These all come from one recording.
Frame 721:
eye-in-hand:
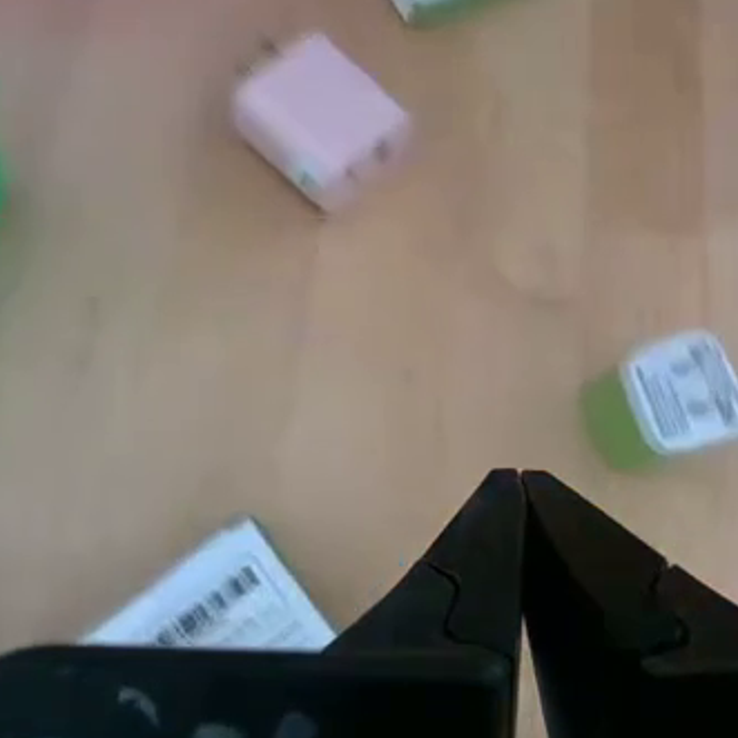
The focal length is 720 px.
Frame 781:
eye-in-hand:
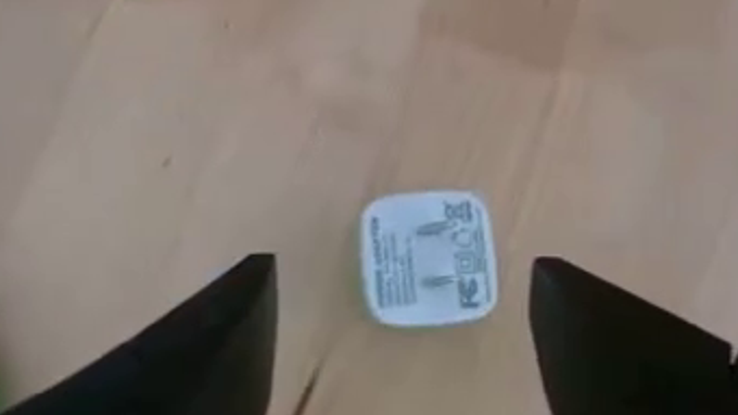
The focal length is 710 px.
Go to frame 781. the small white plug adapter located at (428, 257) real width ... 3 centimetres
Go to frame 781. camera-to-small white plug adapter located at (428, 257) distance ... 17 centimetres
